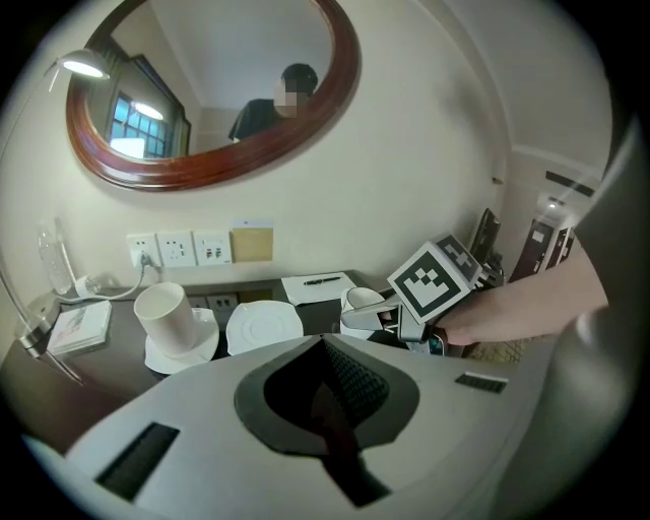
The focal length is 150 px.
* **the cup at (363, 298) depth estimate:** 0.286 m.
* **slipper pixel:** Not in view.
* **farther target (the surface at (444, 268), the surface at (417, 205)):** The surface at (417, 205).
